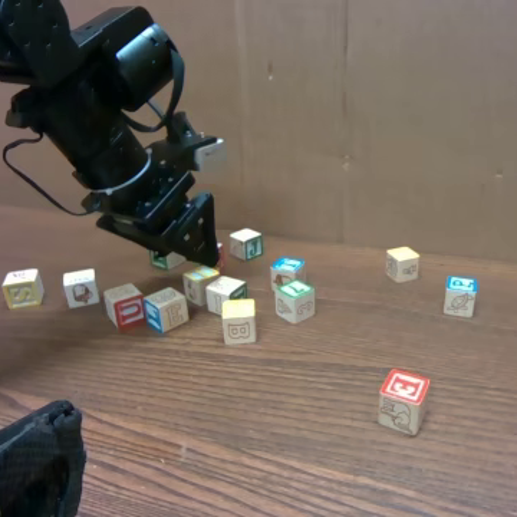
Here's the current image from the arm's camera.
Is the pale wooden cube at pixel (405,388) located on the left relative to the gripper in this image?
No.
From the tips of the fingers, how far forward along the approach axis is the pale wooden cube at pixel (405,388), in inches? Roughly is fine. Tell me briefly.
Close to 8 inches.
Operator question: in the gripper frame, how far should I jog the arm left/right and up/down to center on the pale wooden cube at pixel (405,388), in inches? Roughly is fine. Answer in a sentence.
It's 2 inches right and 6 inches down in the gripper's frame.
